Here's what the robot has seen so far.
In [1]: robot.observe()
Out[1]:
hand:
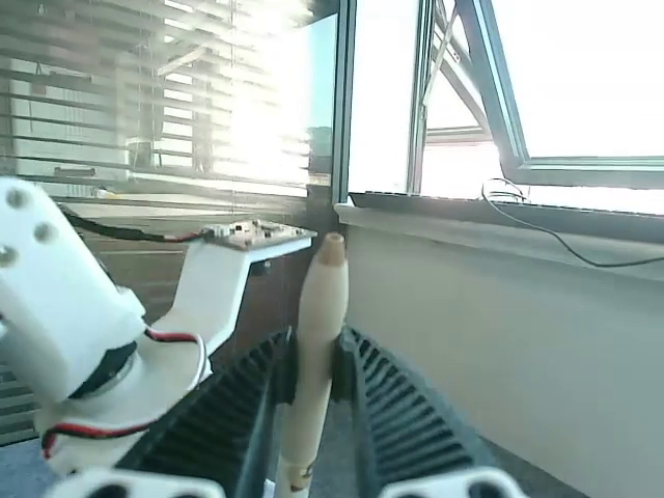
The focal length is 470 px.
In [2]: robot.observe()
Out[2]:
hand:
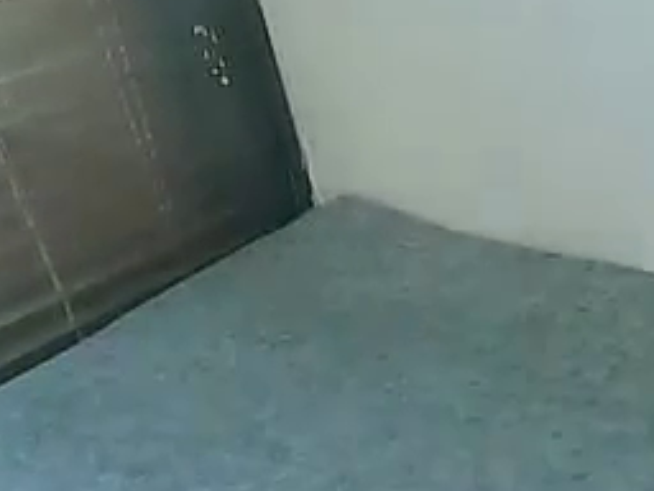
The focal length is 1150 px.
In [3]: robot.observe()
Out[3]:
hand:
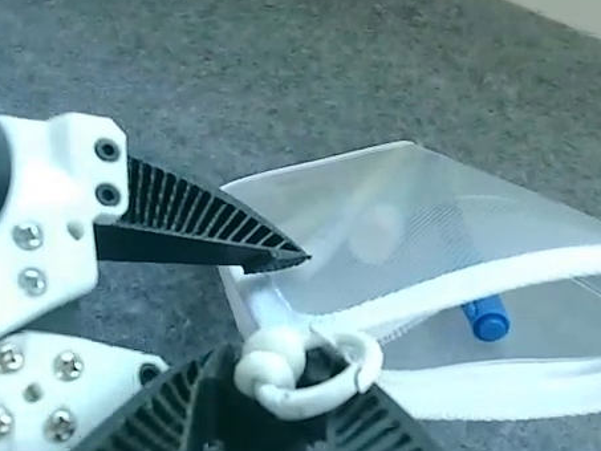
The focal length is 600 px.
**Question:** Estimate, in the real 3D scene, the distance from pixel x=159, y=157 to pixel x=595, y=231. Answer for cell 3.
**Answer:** It comes to 24.6 centimetres.

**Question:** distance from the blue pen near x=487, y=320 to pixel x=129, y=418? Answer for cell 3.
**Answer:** Close to 20.2 centimetres.

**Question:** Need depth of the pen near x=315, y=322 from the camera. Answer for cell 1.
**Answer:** That's 12.0 centimetres.

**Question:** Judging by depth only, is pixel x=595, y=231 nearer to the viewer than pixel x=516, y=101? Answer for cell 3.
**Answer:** yes

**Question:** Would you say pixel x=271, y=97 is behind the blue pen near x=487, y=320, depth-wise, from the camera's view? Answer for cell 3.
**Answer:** yes

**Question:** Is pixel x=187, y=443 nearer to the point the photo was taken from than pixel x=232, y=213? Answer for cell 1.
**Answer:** yes

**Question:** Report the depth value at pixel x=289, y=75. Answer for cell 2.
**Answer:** About 82.4 centimetres from the camera.

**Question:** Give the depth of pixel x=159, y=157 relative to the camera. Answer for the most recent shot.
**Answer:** 34.5 centimetres from the camera.

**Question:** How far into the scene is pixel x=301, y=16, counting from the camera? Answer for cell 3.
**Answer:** Depth: 43.5 centimetres.

